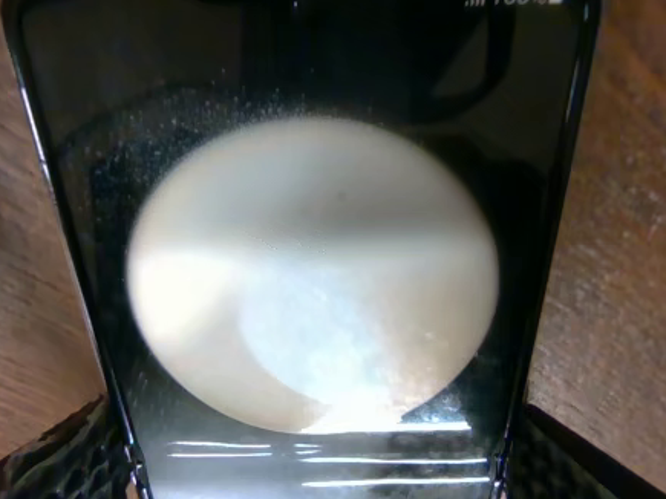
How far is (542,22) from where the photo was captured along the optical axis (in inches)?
2.47

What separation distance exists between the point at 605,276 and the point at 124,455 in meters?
0.090

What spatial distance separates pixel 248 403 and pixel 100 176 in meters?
0.043

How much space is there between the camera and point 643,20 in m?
0.067

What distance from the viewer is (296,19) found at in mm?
62

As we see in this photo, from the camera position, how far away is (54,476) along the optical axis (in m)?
0.066

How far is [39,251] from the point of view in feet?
0.263

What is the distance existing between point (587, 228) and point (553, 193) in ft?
0.037

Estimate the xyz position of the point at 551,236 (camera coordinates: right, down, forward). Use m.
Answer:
(0.035, -0.002, 0.079)

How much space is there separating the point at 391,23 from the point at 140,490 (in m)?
0.094

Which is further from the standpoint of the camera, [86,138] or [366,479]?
[366,479]

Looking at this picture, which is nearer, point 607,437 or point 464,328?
point 464,328

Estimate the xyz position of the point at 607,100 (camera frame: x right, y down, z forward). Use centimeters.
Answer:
(3.9, -2.1, 7.1)

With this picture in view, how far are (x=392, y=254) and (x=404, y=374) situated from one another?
0.022 metres

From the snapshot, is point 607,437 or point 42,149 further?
point 607,437

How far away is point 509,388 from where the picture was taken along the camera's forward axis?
0.086 meters

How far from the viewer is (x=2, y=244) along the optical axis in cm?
7.9

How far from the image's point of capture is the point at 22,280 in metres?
0.082

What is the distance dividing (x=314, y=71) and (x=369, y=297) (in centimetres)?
3.3

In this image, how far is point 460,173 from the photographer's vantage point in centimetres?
7.0

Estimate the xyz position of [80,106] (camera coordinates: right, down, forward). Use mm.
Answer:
(-34, -19, 67)
